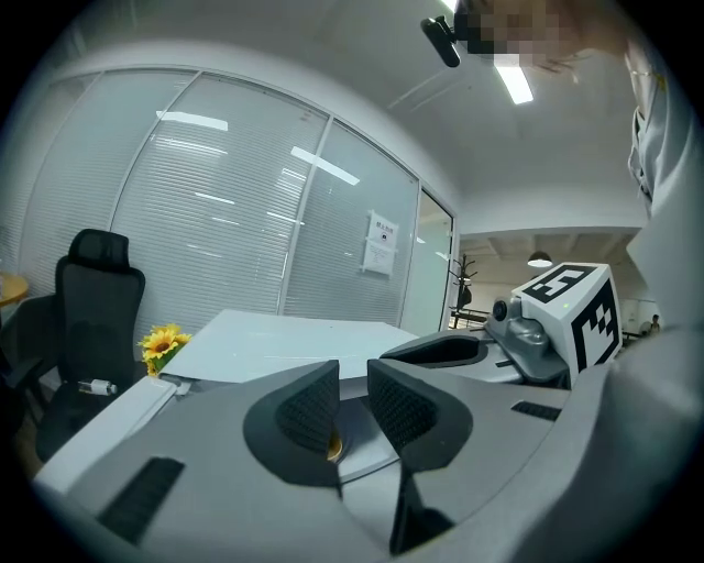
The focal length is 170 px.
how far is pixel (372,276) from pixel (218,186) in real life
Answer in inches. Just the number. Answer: 46.0
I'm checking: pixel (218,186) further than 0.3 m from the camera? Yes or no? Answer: Yes.
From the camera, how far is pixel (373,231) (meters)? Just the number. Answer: 1.257
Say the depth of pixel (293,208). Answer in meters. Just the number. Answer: 0.928
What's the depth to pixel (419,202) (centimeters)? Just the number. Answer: 157.7
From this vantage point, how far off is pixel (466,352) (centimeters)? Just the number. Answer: 12.9
